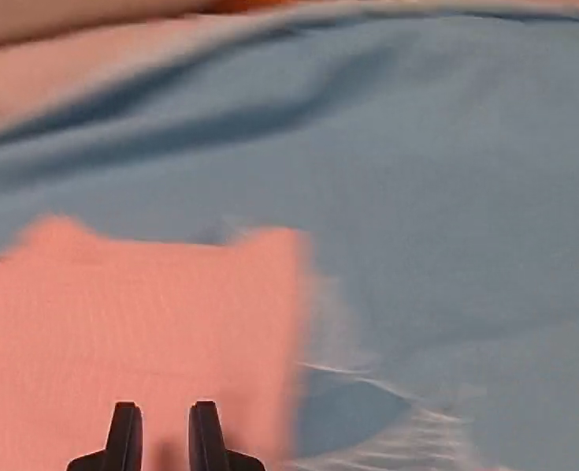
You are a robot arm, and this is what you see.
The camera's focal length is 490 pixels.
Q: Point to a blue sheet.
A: x=525, y=224
